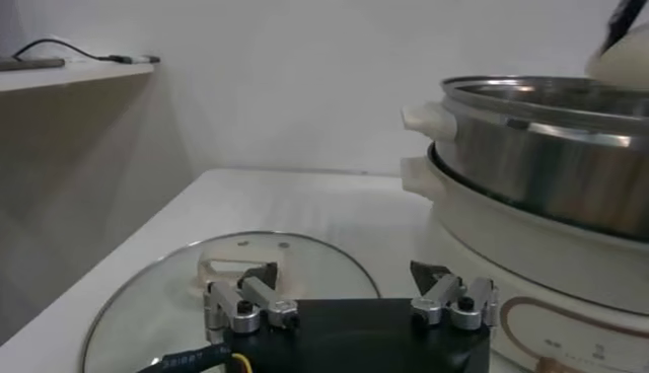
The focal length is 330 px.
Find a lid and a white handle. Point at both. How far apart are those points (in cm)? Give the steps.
Lid: at (147, 325), depth ≈ 32.1 cm
White handle: at (427, 118), depth ≈ 29.6 cm
Gap in the image plane ≈ 32.9 cm
Depth gap = 32.1 − 29.6 = 2.5 cm
Straight-line distance = √(gap in the image plane² + depth gap²) = √(32.9² + 2.5²) = 33.0 cm
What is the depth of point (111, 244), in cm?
82.0
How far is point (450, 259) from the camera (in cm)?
31.8
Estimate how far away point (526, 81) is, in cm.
39.8
